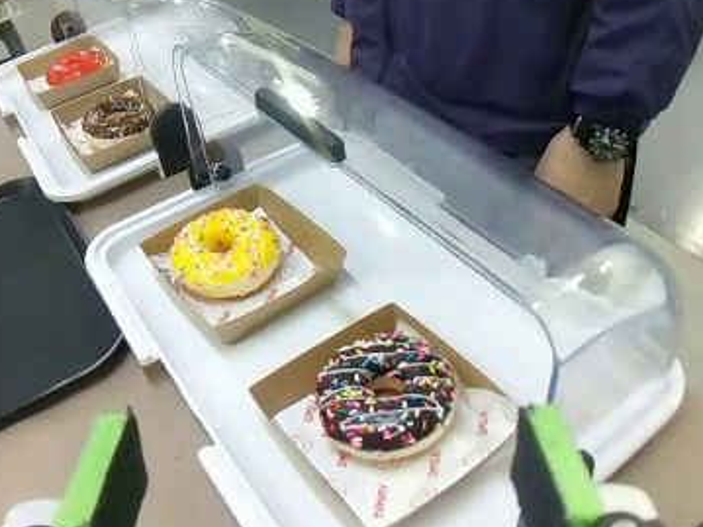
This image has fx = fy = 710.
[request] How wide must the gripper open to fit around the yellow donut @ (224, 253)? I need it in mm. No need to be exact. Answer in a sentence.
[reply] Side to side, the width of the yellow donut @ (224, 253) is about 94 mm.
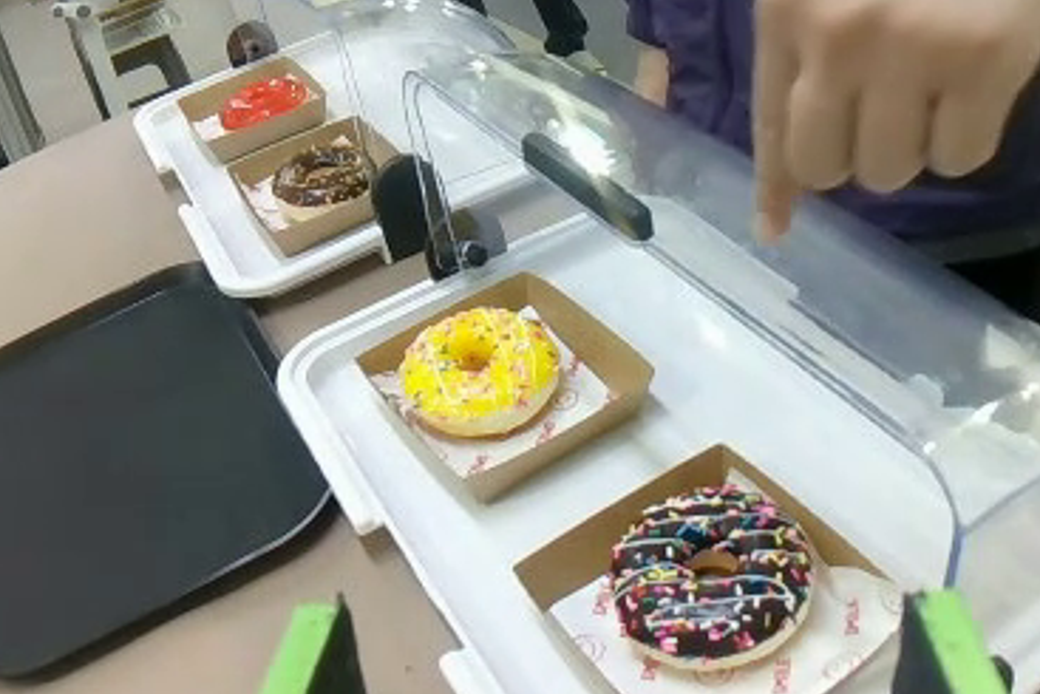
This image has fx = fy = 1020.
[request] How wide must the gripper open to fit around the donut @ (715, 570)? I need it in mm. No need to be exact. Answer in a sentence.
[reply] Side to side, the width of the donut @ (715, 570) is about 91 mm.
